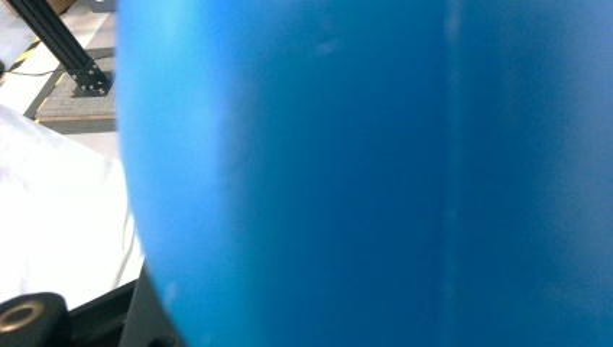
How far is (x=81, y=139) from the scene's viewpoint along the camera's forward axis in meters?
1.249

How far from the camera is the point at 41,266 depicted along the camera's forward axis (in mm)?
291

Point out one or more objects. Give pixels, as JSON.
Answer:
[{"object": "blue wall", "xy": [362, 174]}]

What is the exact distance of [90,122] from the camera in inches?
51.10

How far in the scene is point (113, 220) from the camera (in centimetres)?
35.3

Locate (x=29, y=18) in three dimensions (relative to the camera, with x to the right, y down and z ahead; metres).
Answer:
(-1.013, -0.568, 1.147)

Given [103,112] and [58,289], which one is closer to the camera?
[58,289]

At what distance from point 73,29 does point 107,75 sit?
24.28 inches

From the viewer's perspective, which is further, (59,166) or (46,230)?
(59,166)

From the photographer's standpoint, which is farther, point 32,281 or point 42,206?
point 42,206

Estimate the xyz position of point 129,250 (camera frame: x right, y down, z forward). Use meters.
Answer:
(-0.196, 0.086, 0.346)

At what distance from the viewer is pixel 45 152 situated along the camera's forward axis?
1.152ft

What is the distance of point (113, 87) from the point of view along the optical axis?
141.6 centimetres

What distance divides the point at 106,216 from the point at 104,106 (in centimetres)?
123.0

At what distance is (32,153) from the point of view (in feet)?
1.119

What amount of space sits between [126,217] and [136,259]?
0.050m

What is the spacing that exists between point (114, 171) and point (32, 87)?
5.186 ft

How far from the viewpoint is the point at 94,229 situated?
0.340 meters
